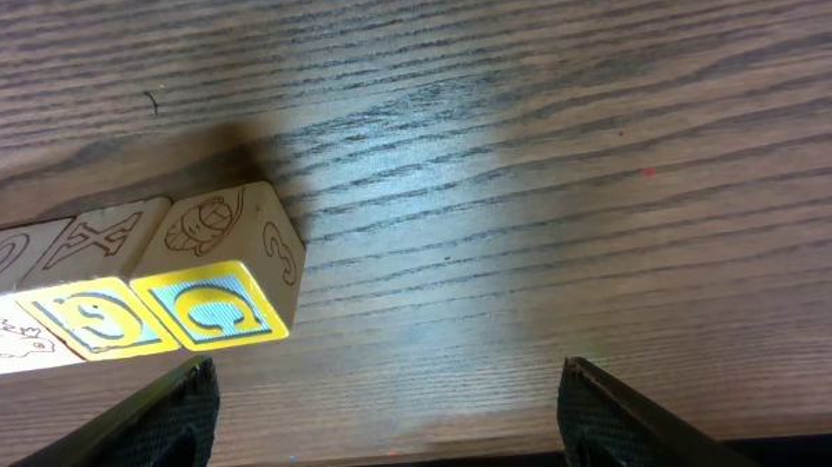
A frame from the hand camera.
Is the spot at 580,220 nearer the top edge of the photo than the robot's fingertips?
yes
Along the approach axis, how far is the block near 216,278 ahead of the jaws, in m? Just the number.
0.014
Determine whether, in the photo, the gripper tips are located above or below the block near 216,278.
below
